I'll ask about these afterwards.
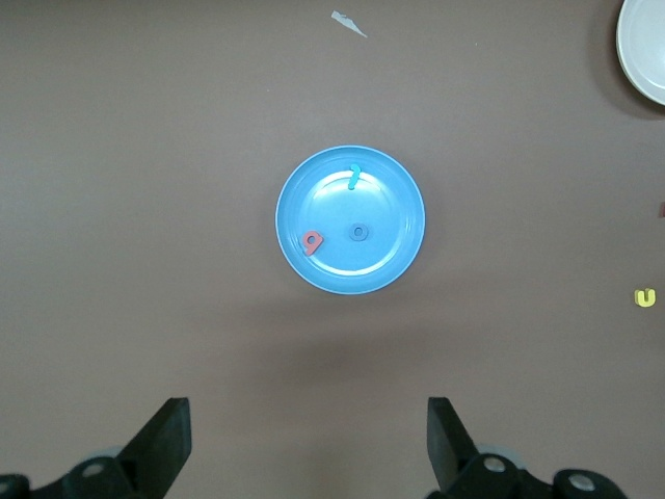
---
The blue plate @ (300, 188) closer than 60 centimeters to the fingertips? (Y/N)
Y
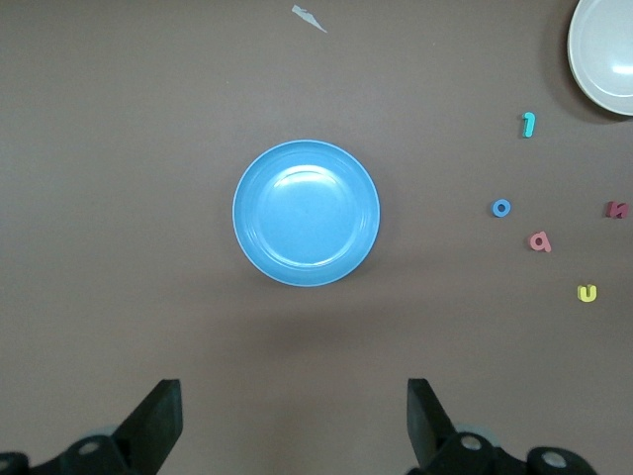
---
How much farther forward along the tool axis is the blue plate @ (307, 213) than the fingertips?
37.6 centimeters
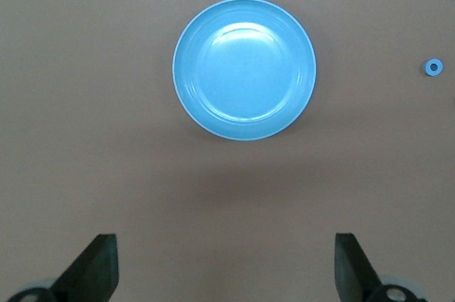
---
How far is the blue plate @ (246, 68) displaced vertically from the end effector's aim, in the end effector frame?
Up 7.7 centimeters
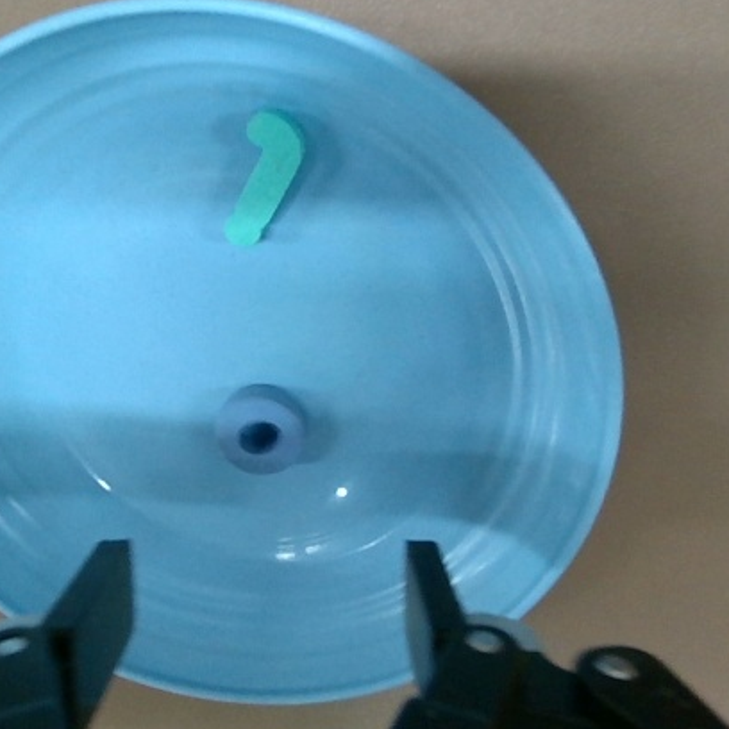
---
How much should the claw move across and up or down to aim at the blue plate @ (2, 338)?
Left 7.5 centimeters, up 5.2 centimeters
